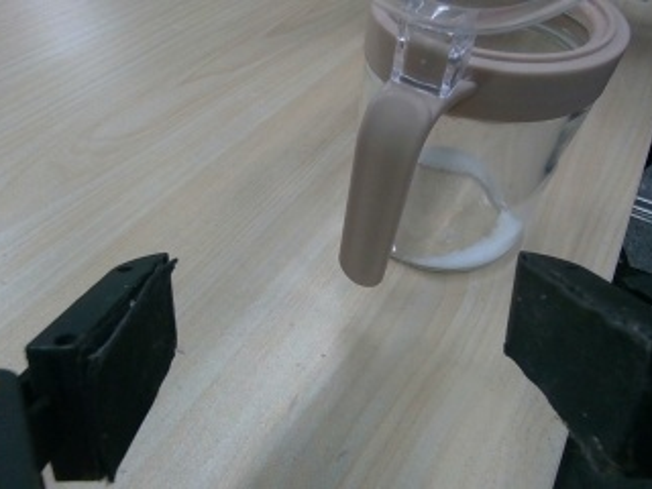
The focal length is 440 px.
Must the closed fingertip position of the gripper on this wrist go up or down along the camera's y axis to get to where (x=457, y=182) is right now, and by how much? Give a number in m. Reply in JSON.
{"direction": "up", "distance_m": 0.029}

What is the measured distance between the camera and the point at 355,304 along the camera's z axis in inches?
7.05

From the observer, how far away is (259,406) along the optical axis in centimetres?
15.1

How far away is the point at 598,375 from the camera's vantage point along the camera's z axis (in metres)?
0.073

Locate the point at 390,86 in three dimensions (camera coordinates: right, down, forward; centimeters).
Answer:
(1.7, -4.2, 11.7)

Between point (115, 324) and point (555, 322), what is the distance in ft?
0.255

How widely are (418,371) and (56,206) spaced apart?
17.9 cm

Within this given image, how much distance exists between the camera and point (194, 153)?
9.20 inches

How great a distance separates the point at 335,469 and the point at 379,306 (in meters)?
0.064

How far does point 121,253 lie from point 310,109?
0.140m

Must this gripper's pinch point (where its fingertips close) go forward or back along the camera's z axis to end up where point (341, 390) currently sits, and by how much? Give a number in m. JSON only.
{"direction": "forward", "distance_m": 0.043}

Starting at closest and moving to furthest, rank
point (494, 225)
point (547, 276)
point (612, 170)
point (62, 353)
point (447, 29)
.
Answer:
point (62, 353), point (547, 276), point (447, 29), point (494, 225), point (612, 170)

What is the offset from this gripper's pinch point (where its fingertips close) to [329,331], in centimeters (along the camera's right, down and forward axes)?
(-0.4, 2.6, 5.7)

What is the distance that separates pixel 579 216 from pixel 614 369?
0.167 m

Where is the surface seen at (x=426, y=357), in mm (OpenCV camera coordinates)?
(37, 42, 166)

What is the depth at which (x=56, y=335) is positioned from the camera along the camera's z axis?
64mm

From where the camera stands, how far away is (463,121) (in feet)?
0.431

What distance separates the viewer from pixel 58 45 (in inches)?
11.93

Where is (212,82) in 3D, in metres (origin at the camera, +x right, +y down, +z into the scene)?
(-0.073, -0.104, 0.281)

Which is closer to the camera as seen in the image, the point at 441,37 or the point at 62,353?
the point at 62,353

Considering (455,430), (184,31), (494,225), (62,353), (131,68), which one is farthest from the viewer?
(184,31)

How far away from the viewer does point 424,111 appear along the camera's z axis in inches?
4.46

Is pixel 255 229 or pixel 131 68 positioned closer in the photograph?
pixel 255 229

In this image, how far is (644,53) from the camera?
12.67 inches

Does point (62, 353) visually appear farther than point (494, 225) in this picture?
No

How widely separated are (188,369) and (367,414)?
0.066 meters

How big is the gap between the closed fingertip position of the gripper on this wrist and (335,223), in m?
0.095
